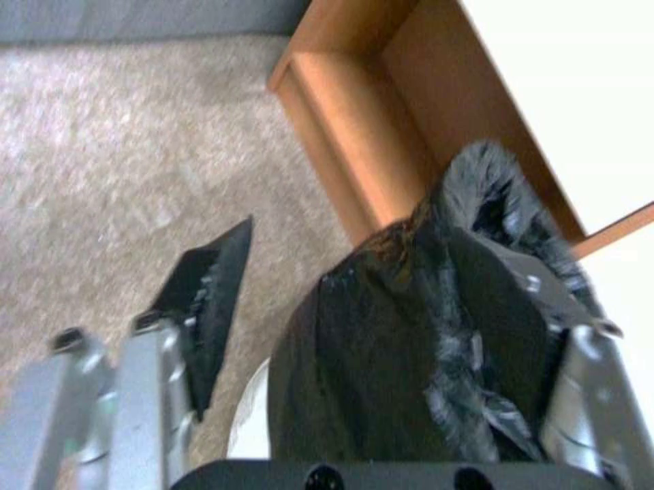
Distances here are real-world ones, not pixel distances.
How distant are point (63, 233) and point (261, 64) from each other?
1.163ft

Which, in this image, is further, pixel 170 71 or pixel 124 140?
pixel 170 71

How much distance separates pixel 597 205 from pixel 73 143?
0.51 metres

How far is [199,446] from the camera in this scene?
0.30m

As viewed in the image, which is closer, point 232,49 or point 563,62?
point 563,62

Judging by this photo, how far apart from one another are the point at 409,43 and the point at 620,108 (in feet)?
1.46

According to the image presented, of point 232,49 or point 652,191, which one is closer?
point 652,191

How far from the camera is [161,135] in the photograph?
0.38 metres

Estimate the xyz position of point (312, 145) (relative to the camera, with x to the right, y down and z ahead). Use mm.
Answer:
(-21, -116, 524)

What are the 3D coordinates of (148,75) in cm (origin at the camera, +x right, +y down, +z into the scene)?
(-21.4, -15.3, 40.0)

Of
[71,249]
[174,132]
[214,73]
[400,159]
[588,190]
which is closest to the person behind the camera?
[71,249]

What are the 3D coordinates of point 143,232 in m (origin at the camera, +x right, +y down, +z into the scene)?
(-0.183, -0.009, 0.334)

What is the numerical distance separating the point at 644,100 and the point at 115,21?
515 mm

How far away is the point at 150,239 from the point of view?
33.7 cm

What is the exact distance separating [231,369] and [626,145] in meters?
0.41

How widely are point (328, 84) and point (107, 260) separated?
364 mm

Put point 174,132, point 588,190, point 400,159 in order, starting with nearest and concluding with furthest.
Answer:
point 588,190
point 174,132
point 400,159

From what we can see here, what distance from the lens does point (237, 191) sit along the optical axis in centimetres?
42.6

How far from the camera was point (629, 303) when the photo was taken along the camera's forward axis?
596 mm

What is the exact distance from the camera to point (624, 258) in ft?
1.92

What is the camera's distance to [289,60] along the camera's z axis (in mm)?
504

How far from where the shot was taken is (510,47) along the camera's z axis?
330 millimetres

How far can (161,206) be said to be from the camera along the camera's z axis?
35.5 centimetres
